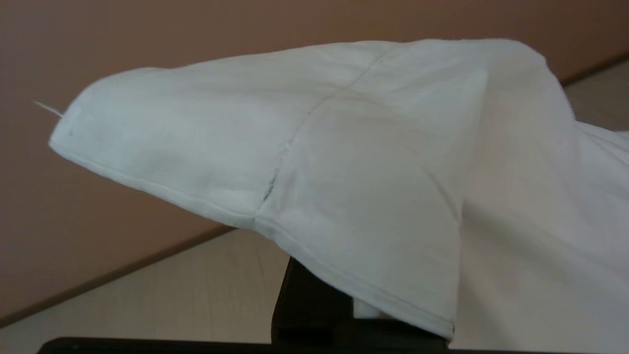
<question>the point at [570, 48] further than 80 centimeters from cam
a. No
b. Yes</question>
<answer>b. Yes</answer>
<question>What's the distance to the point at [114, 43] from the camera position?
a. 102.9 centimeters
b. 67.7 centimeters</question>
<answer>b. 67.7 centimeters</answer>
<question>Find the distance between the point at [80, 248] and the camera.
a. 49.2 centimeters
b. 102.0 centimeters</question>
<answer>b. 102.0 centimeters</answer>
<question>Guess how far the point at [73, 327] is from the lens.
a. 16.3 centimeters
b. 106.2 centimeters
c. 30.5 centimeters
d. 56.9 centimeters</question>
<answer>b. 106.2 centimeters</answer>
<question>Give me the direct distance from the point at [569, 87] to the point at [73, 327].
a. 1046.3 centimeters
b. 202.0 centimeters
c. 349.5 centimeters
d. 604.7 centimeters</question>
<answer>b. 202.0 centimeters</answer>
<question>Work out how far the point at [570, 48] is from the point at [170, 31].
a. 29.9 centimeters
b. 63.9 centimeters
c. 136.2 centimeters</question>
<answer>c. 136.2 centimeters</answer>
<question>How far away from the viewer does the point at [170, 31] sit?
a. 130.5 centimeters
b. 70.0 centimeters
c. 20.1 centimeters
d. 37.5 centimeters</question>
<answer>b. 70.0 centimeters</answer>
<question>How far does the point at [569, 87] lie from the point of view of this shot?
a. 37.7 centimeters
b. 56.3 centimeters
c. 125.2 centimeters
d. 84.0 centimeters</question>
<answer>c. 125.2 centimeters</answer>
